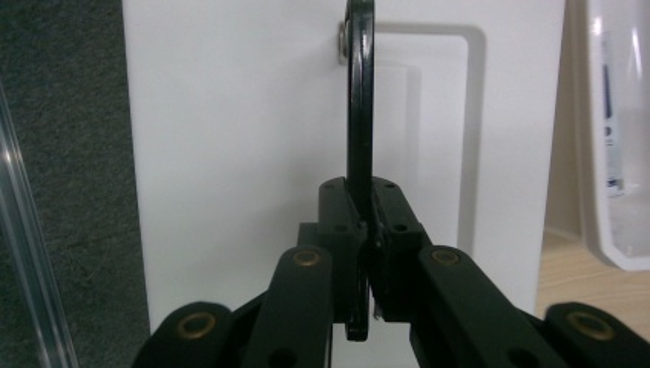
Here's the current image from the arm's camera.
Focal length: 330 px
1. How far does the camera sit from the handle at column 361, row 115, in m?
Roughly 0.09 m.
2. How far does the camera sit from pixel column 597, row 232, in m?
Roughly 0.18 m.
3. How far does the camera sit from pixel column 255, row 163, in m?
Roughly 0.18 m.
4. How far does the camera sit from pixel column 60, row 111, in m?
Roughly 0.87 m.
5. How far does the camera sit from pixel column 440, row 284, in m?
Roughly 0.06 m.
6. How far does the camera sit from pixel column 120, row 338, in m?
Roughly 0.96 m.
